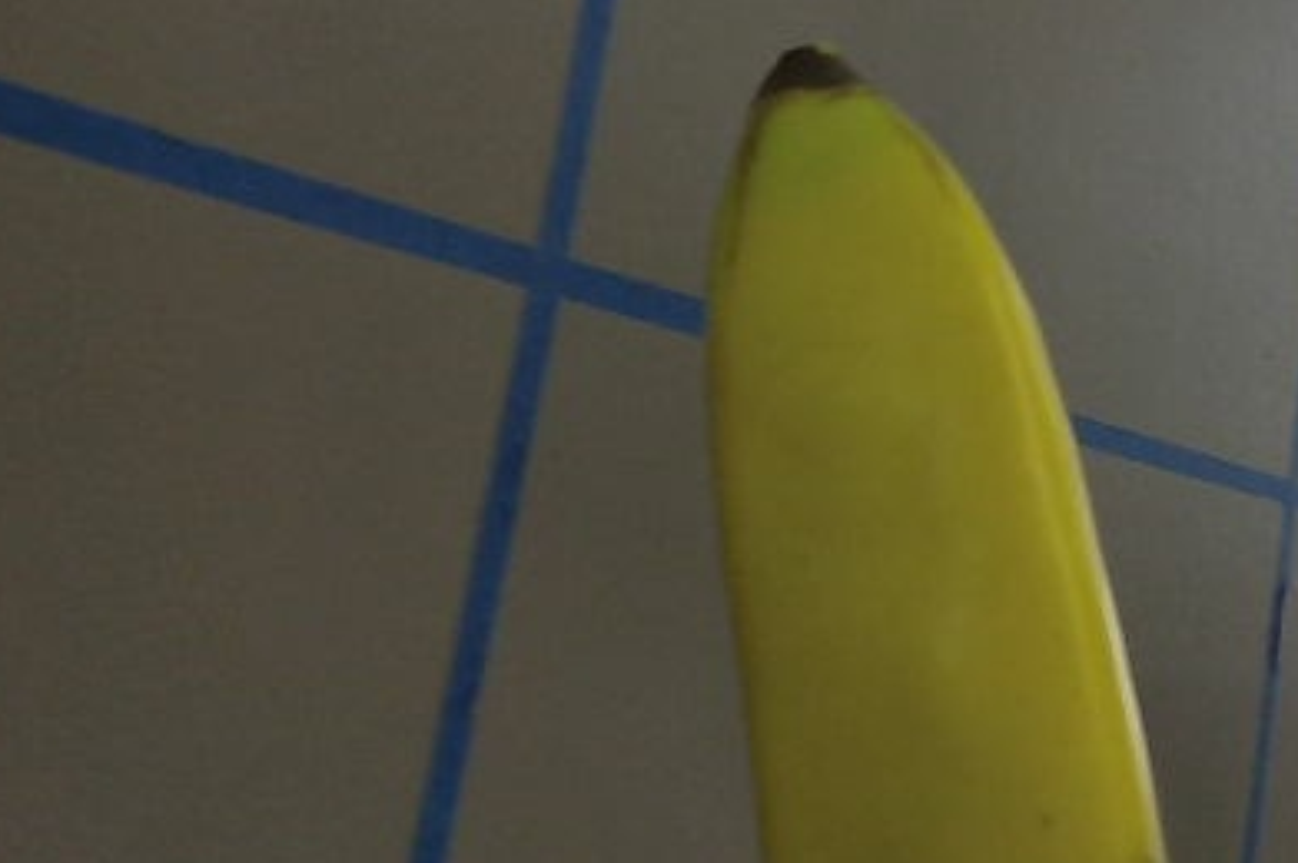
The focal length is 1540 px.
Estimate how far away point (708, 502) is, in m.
0.42
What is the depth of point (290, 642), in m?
0.34
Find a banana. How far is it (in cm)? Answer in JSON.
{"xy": [964, 854], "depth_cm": 11.9}
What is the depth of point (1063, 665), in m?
0.13
